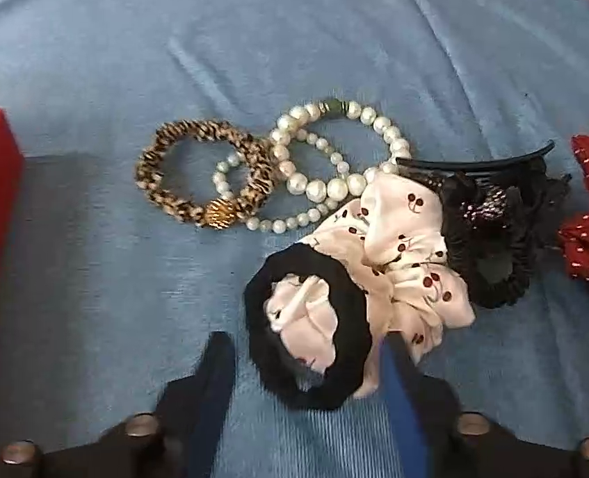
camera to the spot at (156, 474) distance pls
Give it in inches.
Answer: about 2.6 in
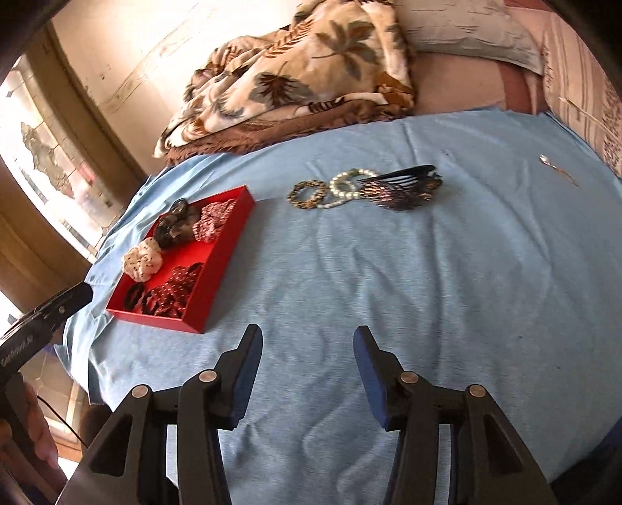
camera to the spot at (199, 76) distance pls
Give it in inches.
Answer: about 24.2 in
